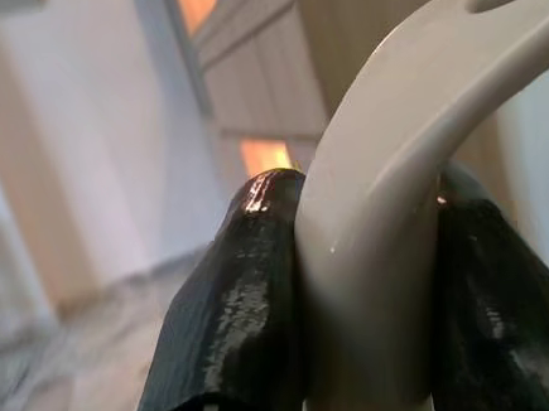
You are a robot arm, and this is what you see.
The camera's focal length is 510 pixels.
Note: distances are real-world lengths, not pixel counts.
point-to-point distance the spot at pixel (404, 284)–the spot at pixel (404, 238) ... 0.6 cm.
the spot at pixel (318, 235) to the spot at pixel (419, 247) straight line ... 1.3 cm.
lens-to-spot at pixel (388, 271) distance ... 6.3 cm.
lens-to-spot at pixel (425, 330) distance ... 6.8 cm.
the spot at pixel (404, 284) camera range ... 6.4 cm.
